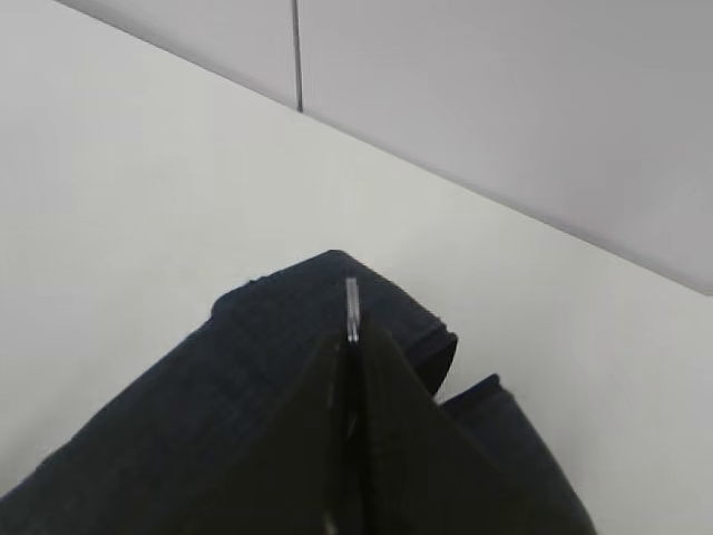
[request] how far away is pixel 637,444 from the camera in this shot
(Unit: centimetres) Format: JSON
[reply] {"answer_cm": 32.4}
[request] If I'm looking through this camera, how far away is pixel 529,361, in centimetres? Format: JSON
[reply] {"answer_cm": 35.6}
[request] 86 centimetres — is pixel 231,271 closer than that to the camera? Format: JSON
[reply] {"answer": true}
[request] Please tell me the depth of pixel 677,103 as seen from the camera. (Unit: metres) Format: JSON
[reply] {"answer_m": 0.307}
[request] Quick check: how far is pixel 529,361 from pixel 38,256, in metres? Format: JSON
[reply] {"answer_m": 0.355}
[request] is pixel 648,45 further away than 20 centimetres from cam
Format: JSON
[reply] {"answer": true}
